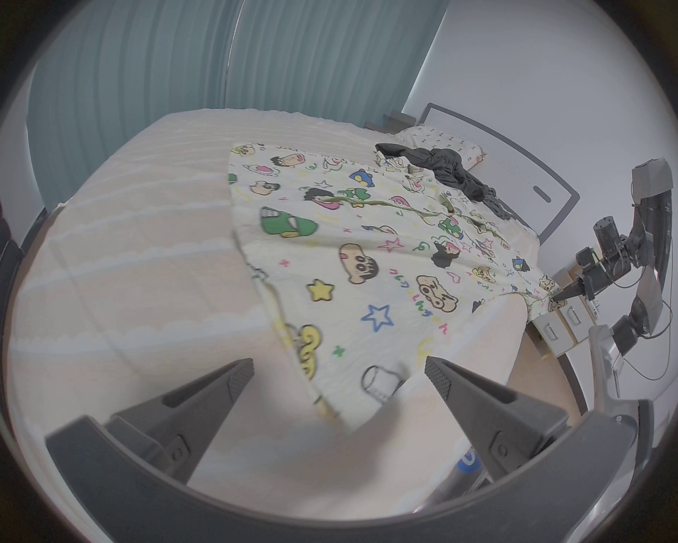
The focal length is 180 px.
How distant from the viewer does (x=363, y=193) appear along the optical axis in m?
0.26

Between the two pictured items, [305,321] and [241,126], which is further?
[241,126]

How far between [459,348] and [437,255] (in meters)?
0.12

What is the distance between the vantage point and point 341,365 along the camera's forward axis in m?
0.11

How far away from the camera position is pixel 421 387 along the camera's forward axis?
4.23 inches

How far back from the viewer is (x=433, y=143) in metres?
1.13

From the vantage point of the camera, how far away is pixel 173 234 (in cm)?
13.5

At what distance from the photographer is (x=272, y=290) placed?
0.13 meters

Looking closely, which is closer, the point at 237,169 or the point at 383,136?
the point at 237,169

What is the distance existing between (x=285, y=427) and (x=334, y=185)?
27.7 cm

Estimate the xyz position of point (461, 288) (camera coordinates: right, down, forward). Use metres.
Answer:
(0.145, 0.021, 0.190)

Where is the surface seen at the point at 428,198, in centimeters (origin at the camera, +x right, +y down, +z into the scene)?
(19.7, -15.7, 35.5)

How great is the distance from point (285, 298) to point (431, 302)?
0.13 meters

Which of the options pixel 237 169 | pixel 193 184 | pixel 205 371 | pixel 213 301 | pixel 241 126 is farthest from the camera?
pixel 241 126

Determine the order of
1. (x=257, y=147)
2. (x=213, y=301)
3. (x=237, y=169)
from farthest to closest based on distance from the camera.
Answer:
(x=257, y=147) > (x=237, y=169) > (x=213, y=301)

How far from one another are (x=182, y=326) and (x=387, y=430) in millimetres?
141

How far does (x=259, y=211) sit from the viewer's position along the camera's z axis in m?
0.17

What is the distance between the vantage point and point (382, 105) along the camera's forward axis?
1428 mm

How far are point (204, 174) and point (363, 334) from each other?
0.29 meters

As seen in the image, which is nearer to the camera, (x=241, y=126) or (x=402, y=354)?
(x=402, y=354)

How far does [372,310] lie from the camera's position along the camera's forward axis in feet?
0.45

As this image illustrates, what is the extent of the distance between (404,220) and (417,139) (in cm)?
142.5

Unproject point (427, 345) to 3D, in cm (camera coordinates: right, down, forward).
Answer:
(7.1, 5.9, 13.0)
